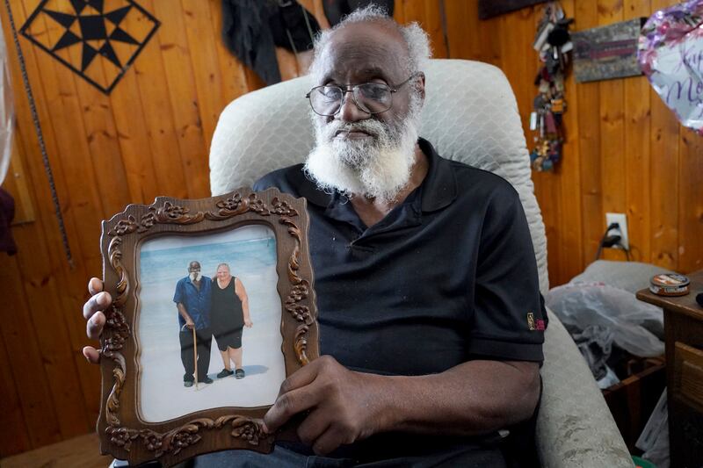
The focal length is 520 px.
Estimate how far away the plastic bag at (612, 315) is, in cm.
157.8
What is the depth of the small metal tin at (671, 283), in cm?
118.6
